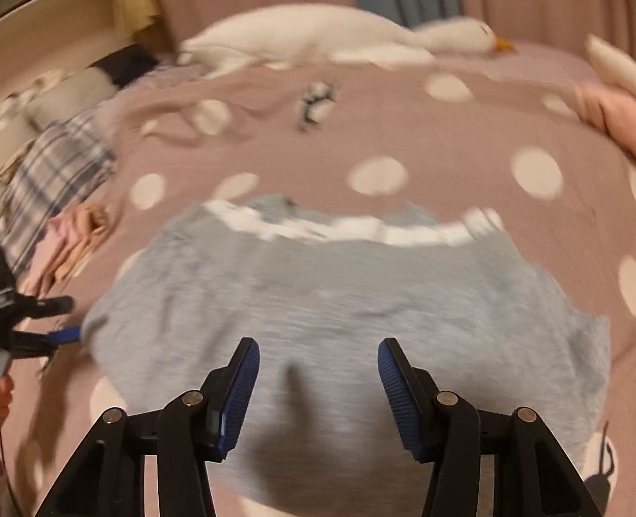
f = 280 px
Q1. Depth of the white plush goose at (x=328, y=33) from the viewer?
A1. approximately 45.7 cm

